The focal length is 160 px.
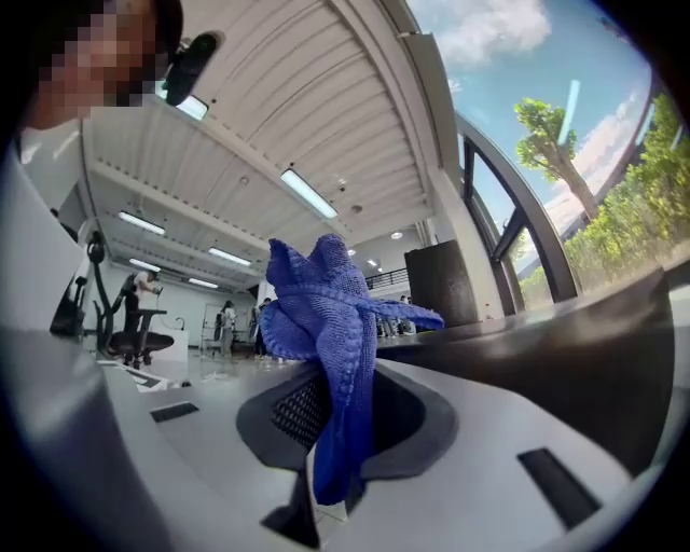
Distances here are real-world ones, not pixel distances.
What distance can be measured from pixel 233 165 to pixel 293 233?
2003mm

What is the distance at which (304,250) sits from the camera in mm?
4490

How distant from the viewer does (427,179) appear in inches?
89.06

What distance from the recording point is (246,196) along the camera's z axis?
2.503 m

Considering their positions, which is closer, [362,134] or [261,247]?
[362,134]

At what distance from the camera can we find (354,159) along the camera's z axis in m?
2.130

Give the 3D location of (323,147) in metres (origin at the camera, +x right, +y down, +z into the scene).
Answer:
(-0.363, -1.825, 1.906)

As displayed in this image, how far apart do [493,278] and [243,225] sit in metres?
4.467

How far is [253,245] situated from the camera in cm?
364.1

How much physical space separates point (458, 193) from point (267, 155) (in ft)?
8.793

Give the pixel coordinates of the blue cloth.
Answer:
(322, 334)

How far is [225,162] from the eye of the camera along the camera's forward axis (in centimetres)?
179.1

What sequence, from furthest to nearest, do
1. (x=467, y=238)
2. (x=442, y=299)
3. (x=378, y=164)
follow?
1. (x=378, y=164)
2. (x=467, y=238)
3. (x=442, y=299)

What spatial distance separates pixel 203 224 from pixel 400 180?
424.0 centimetres

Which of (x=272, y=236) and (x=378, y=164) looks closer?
(x=378, y=164)

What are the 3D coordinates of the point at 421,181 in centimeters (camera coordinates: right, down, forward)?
(127.3, -171.5, 253.2)

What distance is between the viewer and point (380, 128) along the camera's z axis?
1696 mm

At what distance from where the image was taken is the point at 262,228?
3390 mm
